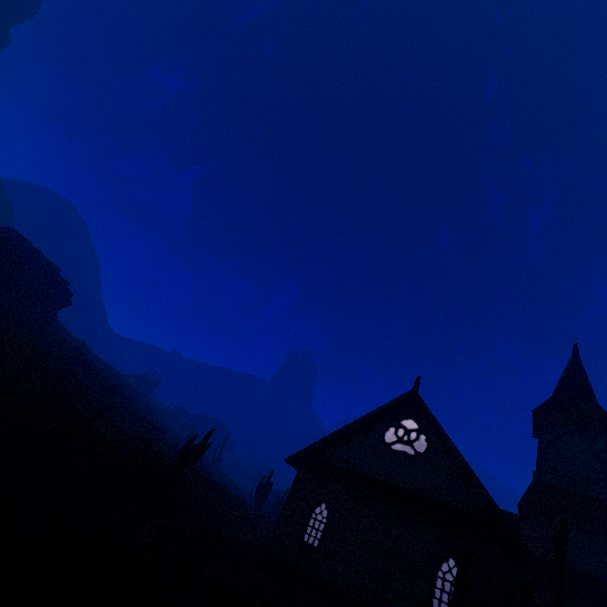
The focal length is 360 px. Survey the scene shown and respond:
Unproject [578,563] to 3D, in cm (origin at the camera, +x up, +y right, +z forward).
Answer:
(-1230, 1301, 1649)

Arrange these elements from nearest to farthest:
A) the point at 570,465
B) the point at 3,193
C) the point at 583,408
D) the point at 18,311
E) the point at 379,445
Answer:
the point at 379,445, the point at 570,465, the point at 583,408, the point at 18,311, the point at 3,193

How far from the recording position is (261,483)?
102 feet

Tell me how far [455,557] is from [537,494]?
8225mm

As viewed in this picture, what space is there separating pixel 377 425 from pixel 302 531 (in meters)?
6.21

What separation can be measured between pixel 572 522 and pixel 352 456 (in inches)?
448

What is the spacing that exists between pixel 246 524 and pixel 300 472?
884 cm

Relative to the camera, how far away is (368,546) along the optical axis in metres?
15.4

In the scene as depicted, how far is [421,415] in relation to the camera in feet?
59.3

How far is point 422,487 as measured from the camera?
16.0 m

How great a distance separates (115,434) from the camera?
17703 millimetres

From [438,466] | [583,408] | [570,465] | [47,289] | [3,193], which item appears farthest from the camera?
[3,193]

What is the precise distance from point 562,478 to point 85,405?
26.2 metres

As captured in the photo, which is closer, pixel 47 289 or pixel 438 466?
pixel 438 466

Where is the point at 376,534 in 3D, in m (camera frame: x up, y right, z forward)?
(-10.18, 3.23, 15.57)

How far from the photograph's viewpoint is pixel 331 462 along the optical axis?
18.6 metres

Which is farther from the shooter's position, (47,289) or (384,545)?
(47,289)

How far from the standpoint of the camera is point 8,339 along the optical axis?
2011 centimetres

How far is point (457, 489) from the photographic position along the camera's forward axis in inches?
604

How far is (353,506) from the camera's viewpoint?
658 inches

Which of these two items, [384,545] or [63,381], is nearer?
[384,545]

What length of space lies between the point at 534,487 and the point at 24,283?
41.9m

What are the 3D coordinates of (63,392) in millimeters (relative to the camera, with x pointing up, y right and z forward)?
(-4620, -12425, 18860)
